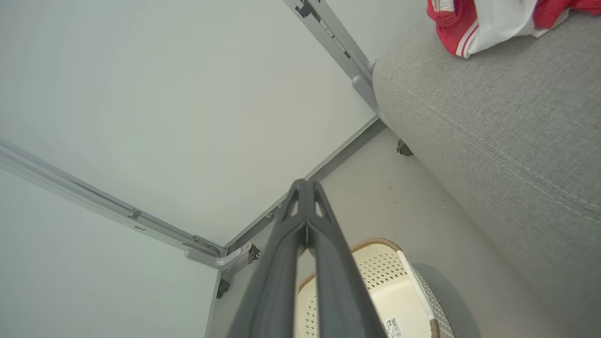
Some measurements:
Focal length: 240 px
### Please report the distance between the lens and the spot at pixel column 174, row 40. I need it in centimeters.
65.1 cm

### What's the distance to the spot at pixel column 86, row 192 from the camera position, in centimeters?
86.1 cm

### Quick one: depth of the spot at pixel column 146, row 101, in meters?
0.734 m

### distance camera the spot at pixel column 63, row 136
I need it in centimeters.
76.6 cm

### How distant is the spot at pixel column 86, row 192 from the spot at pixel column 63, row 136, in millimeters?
223 mm

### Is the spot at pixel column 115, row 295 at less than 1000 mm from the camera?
yes

